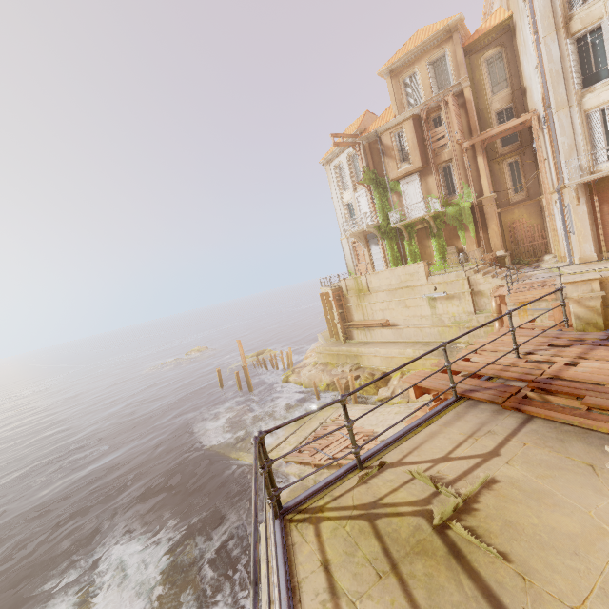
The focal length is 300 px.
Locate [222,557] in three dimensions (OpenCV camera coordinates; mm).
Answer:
(-3330, 10222, 12320)

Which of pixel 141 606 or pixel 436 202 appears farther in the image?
pixel 436 202

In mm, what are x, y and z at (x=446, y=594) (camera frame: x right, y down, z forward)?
(1085, 2210, 2322)

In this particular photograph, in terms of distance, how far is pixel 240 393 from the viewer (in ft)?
101

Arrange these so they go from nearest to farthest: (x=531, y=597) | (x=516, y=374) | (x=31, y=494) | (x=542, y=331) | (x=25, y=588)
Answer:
(x=531, y=597) → (x=516, y=374) → (x=542, y=331) → (x=25, y=588) → (x=31, y=494)

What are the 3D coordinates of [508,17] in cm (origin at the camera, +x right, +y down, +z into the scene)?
(1366, -1920, 2038)

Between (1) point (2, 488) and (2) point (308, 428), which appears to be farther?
(1) point (2, 488)

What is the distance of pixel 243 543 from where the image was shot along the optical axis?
12750 mm

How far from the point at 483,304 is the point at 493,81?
56.2ft

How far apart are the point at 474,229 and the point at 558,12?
11.9m

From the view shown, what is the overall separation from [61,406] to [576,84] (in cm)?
6876

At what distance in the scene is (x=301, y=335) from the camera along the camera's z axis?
58906 millimetres

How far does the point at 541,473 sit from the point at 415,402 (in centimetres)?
1494

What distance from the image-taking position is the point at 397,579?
2521mm

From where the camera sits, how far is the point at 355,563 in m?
2.74

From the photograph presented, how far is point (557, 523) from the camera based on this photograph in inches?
104

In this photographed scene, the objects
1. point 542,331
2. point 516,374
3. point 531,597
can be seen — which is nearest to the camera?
point 531,597

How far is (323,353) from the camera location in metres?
28.2

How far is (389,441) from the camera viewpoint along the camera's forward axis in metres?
4.36

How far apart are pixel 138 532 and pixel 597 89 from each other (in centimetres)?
3214

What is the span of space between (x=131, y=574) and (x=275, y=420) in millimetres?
11325

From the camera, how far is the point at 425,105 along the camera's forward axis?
23.6 metres

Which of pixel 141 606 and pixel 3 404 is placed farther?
pixel 3 404
